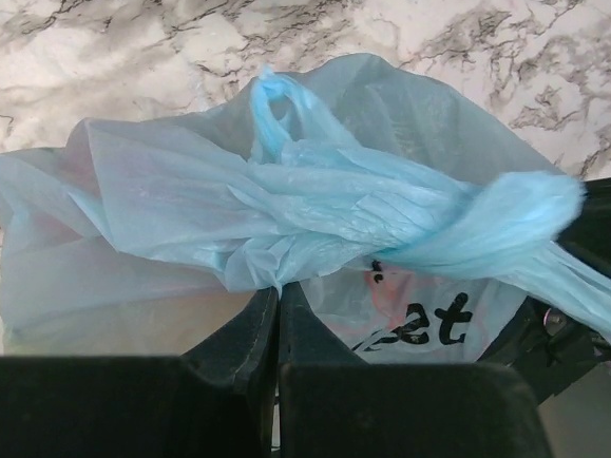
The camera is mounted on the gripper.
**Question:** Quick one: depth of the spot at 337,222?
**Answer:** Approximately 0.134 m

**Question:** How far is the spot at 174,78 from the spot at 385,180?
**Answer:** Approximately 0.196 m

**Question:** The spot at 607,414 or the spot at 174,78: which one is nearer the camera?
**Answer:** The spot at 174,78

